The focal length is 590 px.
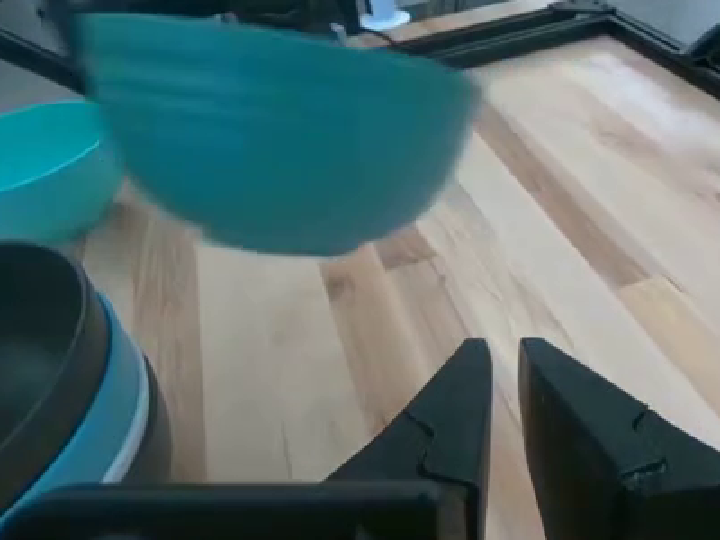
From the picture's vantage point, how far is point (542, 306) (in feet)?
1.194

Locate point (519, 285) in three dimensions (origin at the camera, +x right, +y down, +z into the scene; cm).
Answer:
(10.8, 1.0, 38.2)

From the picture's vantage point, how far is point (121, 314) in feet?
1.441

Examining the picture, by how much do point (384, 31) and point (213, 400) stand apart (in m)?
0.554

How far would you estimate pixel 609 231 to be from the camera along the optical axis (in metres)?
0.403

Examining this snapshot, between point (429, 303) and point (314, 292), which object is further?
point (314, 292)

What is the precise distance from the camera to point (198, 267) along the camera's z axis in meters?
0.464

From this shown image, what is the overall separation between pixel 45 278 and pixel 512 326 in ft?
0.817

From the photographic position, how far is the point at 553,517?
8.5 cm

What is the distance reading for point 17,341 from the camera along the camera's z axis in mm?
308

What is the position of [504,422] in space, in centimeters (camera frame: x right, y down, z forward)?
(7.9, 8.2, 30.9)

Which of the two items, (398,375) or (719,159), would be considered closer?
(398,375)

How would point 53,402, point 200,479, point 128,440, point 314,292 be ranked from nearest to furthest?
point 53,402
point 128,440
point 200,479
point 314,292

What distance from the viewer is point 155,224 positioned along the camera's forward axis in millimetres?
520

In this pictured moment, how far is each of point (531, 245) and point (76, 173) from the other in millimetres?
344

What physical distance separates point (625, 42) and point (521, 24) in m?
0.126

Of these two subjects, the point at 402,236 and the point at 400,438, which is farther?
the point at 402,236

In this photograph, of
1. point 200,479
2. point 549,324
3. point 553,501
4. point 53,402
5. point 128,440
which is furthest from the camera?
point 549,324

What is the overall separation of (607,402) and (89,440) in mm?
197

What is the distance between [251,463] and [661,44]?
57.2 centimetres

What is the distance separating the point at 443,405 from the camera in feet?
0.244

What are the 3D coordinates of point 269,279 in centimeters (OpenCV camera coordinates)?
(-6.3, 0.7, 43.7)

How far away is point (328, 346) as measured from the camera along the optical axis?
37.7 centimetres
